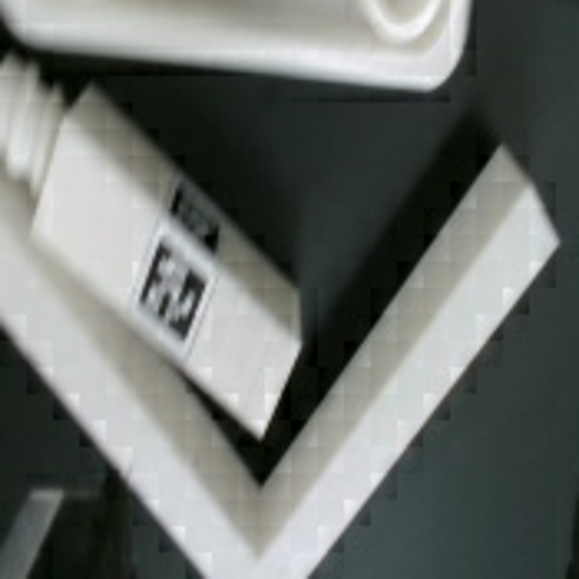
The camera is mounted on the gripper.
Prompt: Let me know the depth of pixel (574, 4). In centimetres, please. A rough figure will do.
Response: Approximately 21 centimetres.

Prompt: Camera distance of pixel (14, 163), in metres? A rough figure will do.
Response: Approximately 0.20 metres.

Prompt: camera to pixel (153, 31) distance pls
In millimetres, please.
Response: Approximately 170 millimetres.

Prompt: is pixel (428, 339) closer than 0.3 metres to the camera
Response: Yes.

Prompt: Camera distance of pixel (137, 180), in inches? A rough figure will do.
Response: Approximately 8 inches.

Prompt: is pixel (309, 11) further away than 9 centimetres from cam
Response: Yes.

